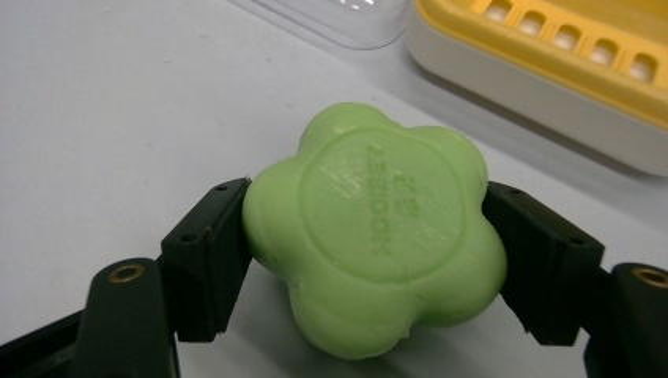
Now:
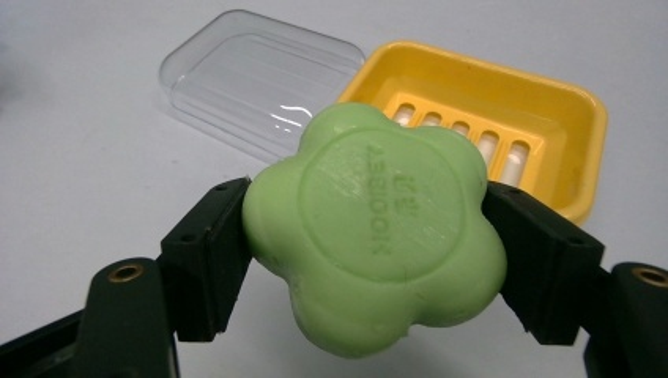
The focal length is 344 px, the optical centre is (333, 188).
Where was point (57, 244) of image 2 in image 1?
[46, 116]
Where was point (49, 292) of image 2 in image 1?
[35, 171]
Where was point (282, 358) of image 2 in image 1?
hidden
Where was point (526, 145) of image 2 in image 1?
[653, 60]
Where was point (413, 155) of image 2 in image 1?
moved
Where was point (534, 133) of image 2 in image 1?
[667, 45]
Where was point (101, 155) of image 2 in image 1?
[106, 17]
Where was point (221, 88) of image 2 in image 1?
out of view
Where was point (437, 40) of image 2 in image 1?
out of view
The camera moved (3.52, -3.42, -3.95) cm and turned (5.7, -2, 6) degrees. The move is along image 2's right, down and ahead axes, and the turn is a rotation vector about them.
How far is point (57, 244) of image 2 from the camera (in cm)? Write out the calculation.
Match in image 1: (46, 116)
Lens distortion: small
Without the rotation = (46, 116) rotated by (-5.7, 2, -6) degrees = (65, 181)
Parallax in y = 181 − 244 = -63 px
Pixels from centre = 181 − 188 = -7 px
Depth = (focal length × move down − pixels from centre × move ahead) / parallax = (344 × (-3.42) − (-7) × (-3.95)) / (-63) = (-1176.48 − 27.65) / (-63) = -1204.13 / (-63) = 19.1 cm
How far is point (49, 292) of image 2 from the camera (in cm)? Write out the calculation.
Match in image 1: (35, 171)
Lens distortion: small
Without the rotation = (35, 171) rotated by (-5.7, 2, -6) degrees = (56, 235)
Parallax in y = 235 − 292 = -57 px
Pixels from centre = 235 − 188 = 47 px
Depth = (focal length × move down − pixels from centre × move ahead) / parallax = (344 × (-3.42) − 47 × (-3.95)) / (-57) = (-1176.48 − (-185.65)) / (-57) = -990.83 / (-57) = 17.4 cm
